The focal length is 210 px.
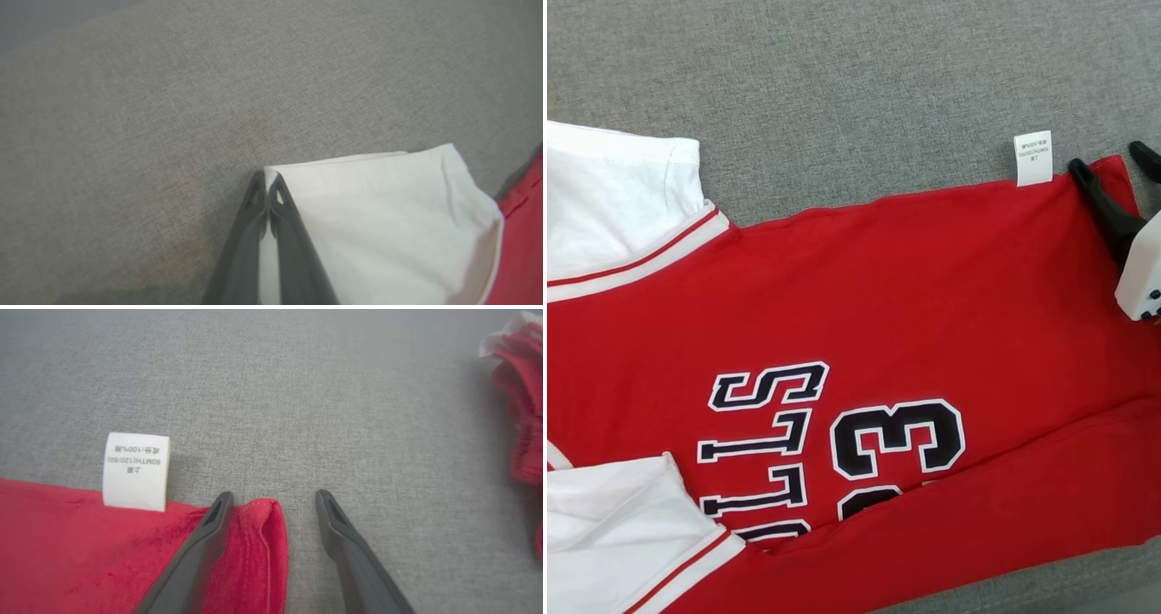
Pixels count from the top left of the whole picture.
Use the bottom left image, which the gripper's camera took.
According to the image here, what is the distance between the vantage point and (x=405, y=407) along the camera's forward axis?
0.402 ft

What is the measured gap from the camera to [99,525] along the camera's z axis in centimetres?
8.9

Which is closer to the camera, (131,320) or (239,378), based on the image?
(239,378)

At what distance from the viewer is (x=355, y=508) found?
0.312 feet

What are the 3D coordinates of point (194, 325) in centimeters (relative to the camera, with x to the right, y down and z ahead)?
(-6.4, -11.4, 17.2)

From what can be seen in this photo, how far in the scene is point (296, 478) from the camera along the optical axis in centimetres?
10.2

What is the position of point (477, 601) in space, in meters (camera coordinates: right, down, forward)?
(0.083, 0.057, 0.079)

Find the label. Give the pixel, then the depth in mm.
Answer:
(135, 470), 87 mm

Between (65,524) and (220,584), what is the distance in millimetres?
75

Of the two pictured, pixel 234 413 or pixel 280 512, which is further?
pixel 234 413

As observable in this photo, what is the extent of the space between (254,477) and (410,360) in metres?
0.138

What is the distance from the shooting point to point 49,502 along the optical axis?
9.5 cm

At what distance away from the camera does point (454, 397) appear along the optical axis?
12.7 centimetres

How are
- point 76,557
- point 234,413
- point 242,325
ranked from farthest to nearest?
point 242,325, point 234,413, point 76,557

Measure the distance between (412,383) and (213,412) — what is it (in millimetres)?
127

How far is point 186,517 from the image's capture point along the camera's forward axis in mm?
91

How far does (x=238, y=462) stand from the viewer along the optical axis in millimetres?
106

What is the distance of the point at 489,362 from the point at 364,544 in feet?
0.583
